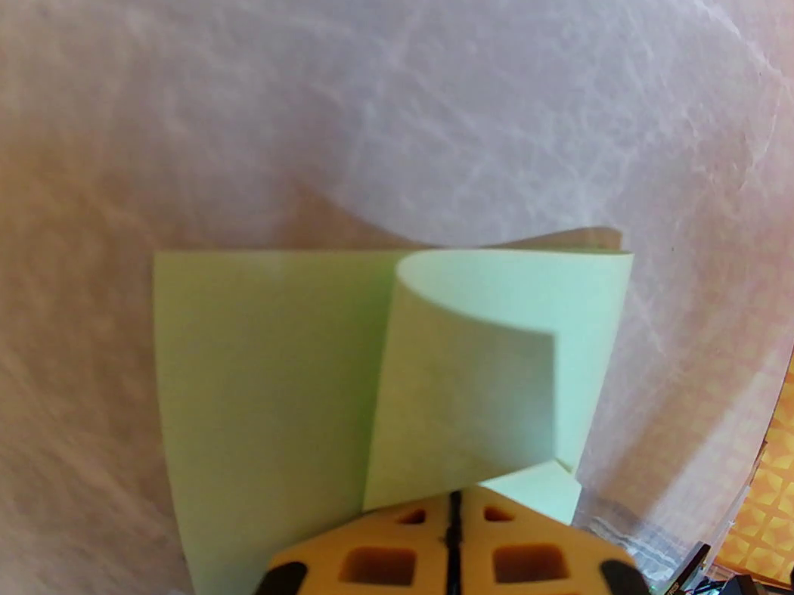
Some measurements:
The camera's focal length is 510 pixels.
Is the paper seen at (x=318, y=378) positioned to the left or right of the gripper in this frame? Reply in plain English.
To reach the paper seen at (x=318, y=378), the hand has to go left.
